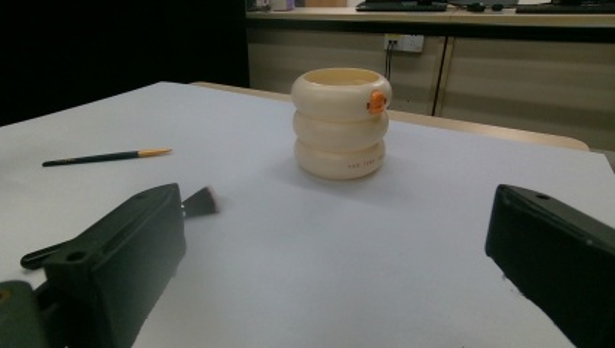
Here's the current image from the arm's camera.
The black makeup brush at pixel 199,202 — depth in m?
about 0.286m
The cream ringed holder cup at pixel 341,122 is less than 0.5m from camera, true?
yes
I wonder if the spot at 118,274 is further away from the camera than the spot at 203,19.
no
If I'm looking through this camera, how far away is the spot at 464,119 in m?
about 1.480m
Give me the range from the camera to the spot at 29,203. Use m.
about 0.310m
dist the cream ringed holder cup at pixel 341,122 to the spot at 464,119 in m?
about 1.393m
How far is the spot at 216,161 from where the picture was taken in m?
about 0.379m
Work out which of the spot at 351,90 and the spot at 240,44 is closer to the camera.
the spot at 351,90
